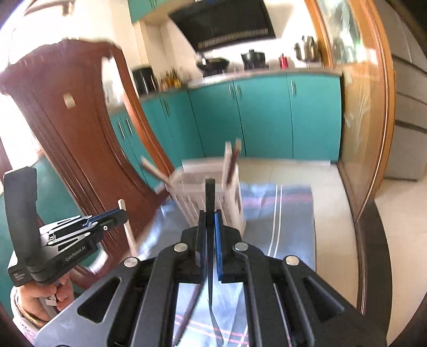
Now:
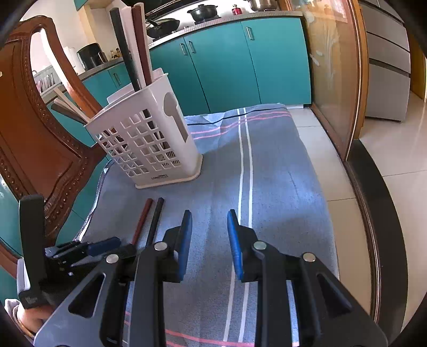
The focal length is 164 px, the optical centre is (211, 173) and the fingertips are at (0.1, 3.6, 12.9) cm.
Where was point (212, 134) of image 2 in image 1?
[255, 206]
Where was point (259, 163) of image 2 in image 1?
[283, 238]
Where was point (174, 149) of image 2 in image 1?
[233, 221]
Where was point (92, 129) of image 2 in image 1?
[175, 192]
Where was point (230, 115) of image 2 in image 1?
[270, 192]
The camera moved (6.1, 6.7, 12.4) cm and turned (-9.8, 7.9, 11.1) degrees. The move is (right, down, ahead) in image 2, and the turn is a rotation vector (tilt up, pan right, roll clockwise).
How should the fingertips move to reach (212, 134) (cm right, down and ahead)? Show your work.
Match in image 1: (255, 206)
Lens distortion: small
Without the rotation = (255, 206) rotated by (9.8, -7.9, -11.1) degrees = (234, 171)
Parallax in y = 171 - 134 = 37 px
Pixels from centre = 171 - 173 = -2 px
Depth = (focal length * move down - pixels from centre * move ahead) / parallax = (164 * 6.7 - (-2) * 12.4) / 37 = (1098.8 - (-24.8)) / 37 = 1123.6 / 37 = 30.4 cm
Right of the camera = (x - centre x) * depth / focal length = (212 - 211) * 30.4 / 164 = 0.2 cm
Down from the camera = (y - centre y) * depth / focal length = (134 - 173) * 30.4 / 164 = -7.2 cm
Offset = (right, down, depth) - fingertips = (0.2, -7.2, 30.4) - (0.1, 3.6, 12.9) = (0.1, -10.8, 17.5) cm
If I closed now, would that point be between the fingertips? no
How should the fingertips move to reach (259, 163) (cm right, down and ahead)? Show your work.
Match in image 1: (283, 238)
Lens distortion: too large to triangulate
Estimated depth ~ 21.2 cm
Right of the camera = (x - centre x) * depth / focal length = (259 - 211) * 21.2 / 164 = 6.2 cm
Down from the camera = (y - centre y) * depth / focal length = (163 - 173) * 21.2 / 164 = -1.3 cm
Offset = (right, down, depth) - fingertips = (6.2, -1.3, 21.2) - (0.1, 3.6, 12.9) = (6.1, -4.9, 8.3) cm
If I closed now, would that point be between the fingertips? no
